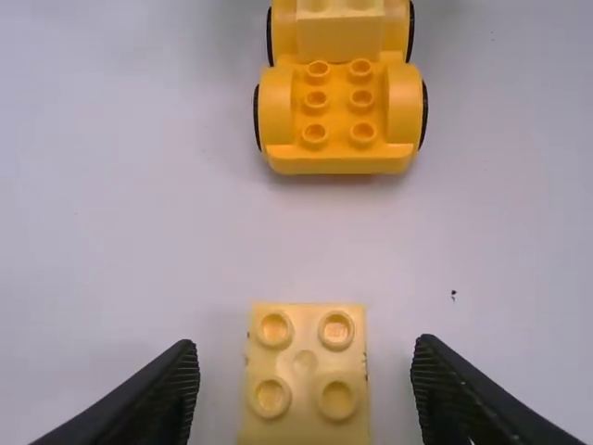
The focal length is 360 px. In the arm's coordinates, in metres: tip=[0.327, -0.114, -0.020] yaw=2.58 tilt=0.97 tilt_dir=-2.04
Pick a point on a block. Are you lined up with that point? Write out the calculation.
Block: pixel (306, 370)
Going straight down, the gripper lands at: (306, 357)
Error right in the picture ≈ 0.000 m
Error up in the picture ≈ -0.004 m
Picture right, in the arm's axes = (cos(yaw), sin(yaw)) = (cos(2.58), sin(2.58)) = (-0.846, 0.533)
Picture up, in the arm's axes = (-sin(yaw), cos(yaw)) = (-0.533, -0.846)
Move = error right * picture right + error up * picture up = 0.000 * (-0.846, 0.533) + (-0.004) * (-0.533, -0.846) = (0.002, 0.003) m
New position = tip + move = (0.327, -0.114) + (0.002, 0.003) = (0.329, -0.111) m
Length of the move = sqrt(0.002^2 + 0.003^2) = 0.004 m
Lined up (within 0.02 m)? 0.004 < 0.02, so yes
